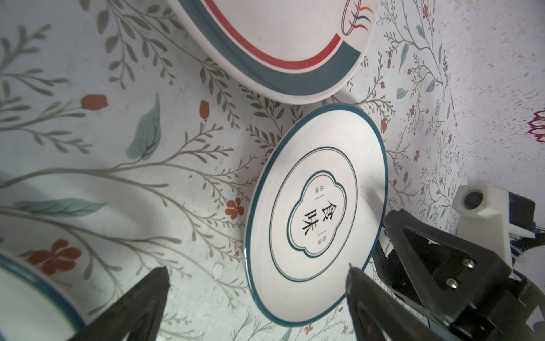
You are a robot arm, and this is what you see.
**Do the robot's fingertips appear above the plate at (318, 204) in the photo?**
No.

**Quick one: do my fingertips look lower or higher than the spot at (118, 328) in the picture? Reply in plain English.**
The fingertips are higher in the picture.

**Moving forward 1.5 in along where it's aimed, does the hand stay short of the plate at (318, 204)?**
yes

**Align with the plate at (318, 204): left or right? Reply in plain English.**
Right, judging by the image.

